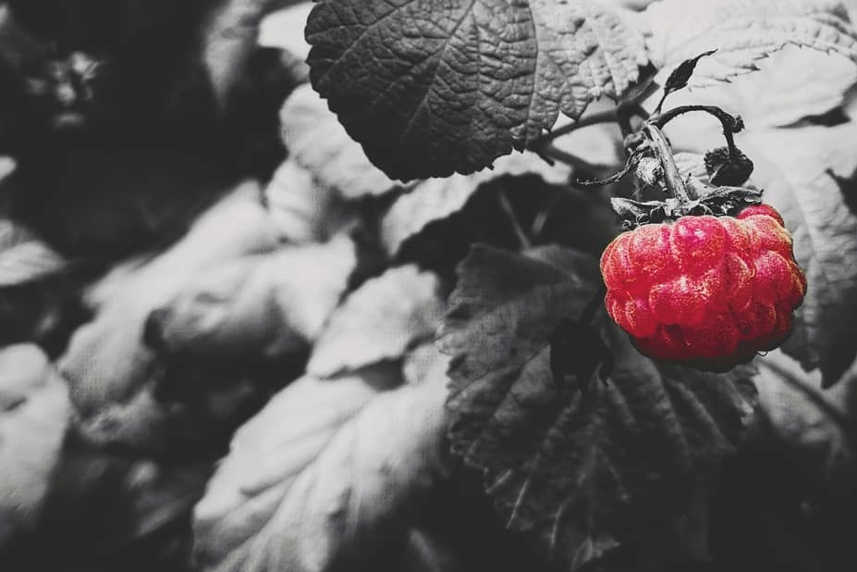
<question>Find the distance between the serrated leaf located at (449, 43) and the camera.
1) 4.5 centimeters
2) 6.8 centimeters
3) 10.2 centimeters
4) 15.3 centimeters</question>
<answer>3</answer>
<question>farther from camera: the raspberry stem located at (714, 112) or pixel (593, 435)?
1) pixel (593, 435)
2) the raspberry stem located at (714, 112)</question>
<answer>1</answer>
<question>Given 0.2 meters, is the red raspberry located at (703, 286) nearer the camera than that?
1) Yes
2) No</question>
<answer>1</answer>
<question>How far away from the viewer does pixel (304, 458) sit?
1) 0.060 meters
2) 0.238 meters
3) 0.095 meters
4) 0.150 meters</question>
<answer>4</answer>
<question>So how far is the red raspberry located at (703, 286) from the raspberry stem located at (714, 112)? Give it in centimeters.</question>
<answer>1.8 centimeters</answer>
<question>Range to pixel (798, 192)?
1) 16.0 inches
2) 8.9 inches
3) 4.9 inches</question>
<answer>3</answer>
